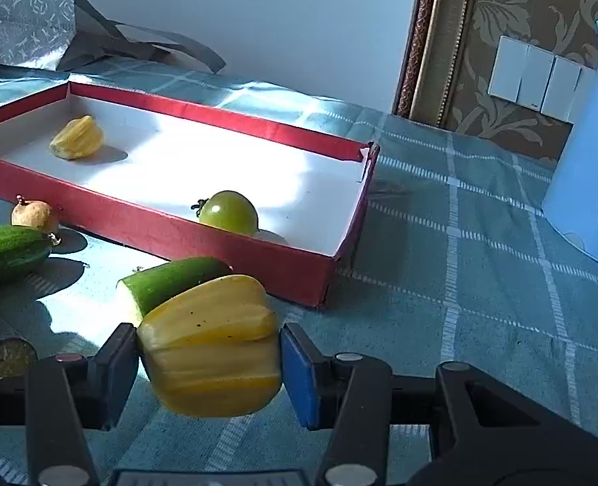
| closest between point (228, 13) and point (11, 148) | Point (11, 148). |
| point (424, 439) → point (114, 316) length | 166 mm. |
| point (114, 316) range from camera | 240 mm. |
| farther from camera (point (591, 368) vs point (246, 469)) | Point (591, 368). |
